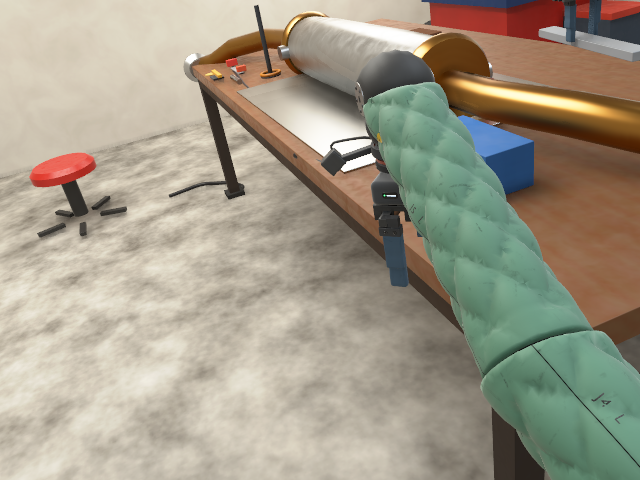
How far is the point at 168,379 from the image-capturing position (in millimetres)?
2308

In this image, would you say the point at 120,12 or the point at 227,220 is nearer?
the point at 227,220

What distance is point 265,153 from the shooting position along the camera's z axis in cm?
453.5

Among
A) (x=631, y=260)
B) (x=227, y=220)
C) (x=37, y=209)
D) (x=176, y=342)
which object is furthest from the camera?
(x=37, y=209)

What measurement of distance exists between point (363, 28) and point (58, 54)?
390.2 centimetres

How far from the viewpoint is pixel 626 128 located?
121.8 cm

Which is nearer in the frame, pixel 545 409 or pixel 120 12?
pixel 545 409

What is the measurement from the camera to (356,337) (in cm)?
233.3

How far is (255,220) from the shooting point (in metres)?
3.479

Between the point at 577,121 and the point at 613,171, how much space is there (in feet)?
0.486

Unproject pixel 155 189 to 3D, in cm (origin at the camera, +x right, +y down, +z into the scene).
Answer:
(-124.2, -38.1, 425.5)

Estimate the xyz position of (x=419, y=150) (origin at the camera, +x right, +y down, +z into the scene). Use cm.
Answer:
(9.2, -8.3, 52.4)

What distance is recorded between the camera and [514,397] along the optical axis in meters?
0.392

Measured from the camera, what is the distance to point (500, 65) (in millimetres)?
2288

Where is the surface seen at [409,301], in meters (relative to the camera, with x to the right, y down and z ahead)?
(0.394, 0.271, 2.485)

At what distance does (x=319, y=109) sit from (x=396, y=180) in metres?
1.671

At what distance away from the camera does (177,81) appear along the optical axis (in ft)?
17.832

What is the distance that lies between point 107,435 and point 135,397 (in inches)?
7.55

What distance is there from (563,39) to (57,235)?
3.487 m

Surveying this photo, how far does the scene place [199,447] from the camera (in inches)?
77.24

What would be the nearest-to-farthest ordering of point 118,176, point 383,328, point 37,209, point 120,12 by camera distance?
point 383,328
point 37,209
point 118,176
point 120,12

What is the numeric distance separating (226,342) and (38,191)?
10.103ft
